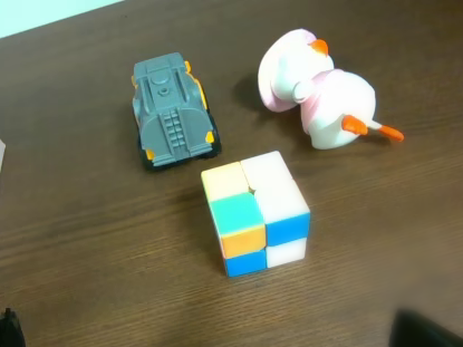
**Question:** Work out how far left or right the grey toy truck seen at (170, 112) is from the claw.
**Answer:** Compared with the fingertips, the grey toy truck seen at (170, 112) sits off to the side by 0.8 in left.

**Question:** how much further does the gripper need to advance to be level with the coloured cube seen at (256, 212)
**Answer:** Looking down the gripper's axis, the fingertips are behind the coloured cube seen at (256, 212) by 4.1 in.

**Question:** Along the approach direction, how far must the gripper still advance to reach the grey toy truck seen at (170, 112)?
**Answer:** To be level with the grey toy truck seen at (170, 112), the gripper must still advance 6.8 in.

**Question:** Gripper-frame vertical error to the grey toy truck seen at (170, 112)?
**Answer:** Seen from the wrist camera, the grey toy truck seen at (170, 112) sits off the gripper axis vertically, at 0.9 in up.

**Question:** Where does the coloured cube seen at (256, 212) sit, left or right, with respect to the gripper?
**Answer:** Compared with the jaws, the coloured cube seen at (256, 212) is off to the right.

